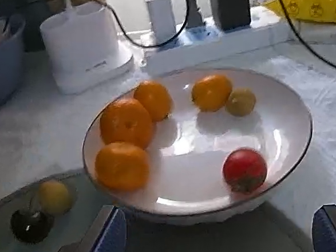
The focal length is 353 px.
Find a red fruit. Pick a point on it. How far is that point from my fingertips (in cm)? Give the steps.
Where the fingertips would meet: at (219, 214), depth ≈ 12.9 cm
Red fruit: at (244, 169), depth ≈ 22.5 cm
Forward = object depth - fingertip depth = 22.5 - 12.9 = 9.6 cm
Right of the fingertips ≈ 1.7 cm
Down from the fingertips ≈ -0.3 cm
Straight-line distance = sqrt(forward^2 + right^2 + down^2) = sqrt(9.6^2 + 1.7^2 + (-0.3)^2) = 9.8 cm
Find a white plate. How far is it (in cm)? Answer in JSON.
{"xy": [280, 115], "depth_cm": 29.0}
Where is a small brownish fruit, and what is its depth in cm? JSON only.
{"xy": [241, 102], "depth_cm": 30.3}
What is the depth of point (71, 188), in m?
0.269
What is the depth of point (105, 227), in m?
0.102
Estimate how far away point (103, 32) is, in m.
0.419
